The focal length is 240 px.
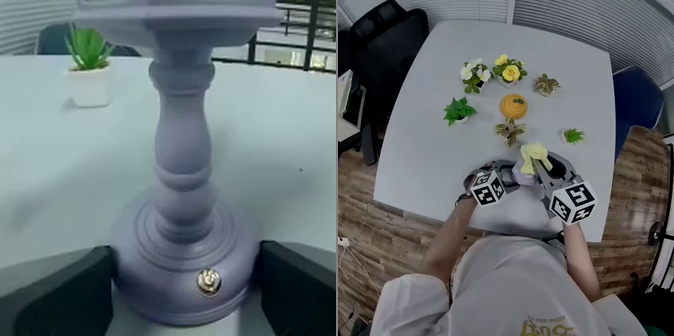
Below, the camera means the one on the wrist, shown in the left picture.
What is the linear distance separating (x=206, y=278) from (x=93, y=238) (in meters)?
0.072

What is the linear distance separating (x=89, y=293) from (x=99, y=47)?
25.7 centimetres

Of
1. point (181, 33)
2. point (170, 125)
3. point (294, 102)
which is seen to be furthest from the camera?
point (294, 102)

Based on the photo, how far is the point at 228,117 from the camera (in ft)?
0.824

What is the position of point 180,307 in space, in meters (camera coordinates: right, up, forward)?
(0.004, -0.055, 0.092)

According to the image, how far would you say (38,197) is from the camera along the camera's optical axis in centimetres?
16.2

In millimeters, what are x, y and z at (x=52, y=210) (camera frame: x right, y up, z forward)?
(-74, -29, 152)

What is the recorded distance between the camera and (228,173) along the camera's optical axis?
0.177 m

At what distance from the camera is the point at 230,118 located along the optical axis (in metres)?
0.249

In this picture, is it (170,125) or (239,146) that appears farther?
(239,146)

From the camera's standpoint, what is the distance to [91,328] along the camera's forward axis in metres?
0.081

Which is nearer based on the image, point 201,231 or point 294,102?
point 201,231

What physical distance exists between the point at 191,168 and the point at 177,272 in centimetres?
4.3

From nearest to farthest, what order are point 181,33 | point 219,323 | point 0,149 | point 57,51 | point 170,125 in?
point 181,33 → point 170,125 → point 219,323 → point 0,149 → point 57,51

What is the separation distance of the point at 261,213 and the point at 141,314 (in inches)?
3.46

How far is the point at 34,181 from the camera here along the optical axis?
176 mm

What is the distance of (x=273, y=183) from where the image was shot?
6.49 inches

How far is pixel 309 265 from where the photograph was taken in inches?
2.70

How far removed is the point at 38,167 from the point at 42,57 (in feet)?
1.791

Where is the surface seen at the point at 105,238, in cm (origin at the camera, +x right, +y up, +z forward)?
(-3.5, -4.0, 13.6)

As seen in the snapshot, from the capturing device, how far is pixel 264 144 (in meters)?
0.206

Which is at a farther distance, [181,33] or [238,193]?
[238,193]

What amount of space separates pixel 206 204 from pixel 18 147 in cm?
19.5
